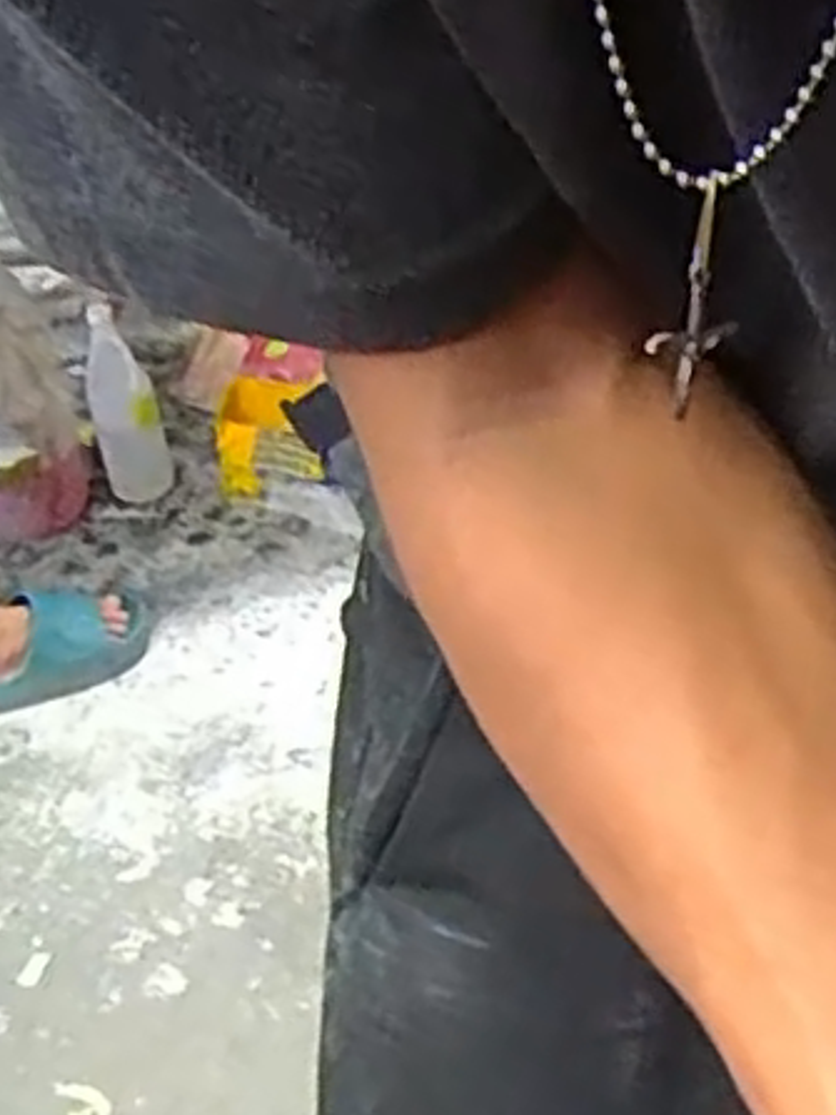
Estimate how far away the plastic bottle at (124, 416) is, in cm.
180.2
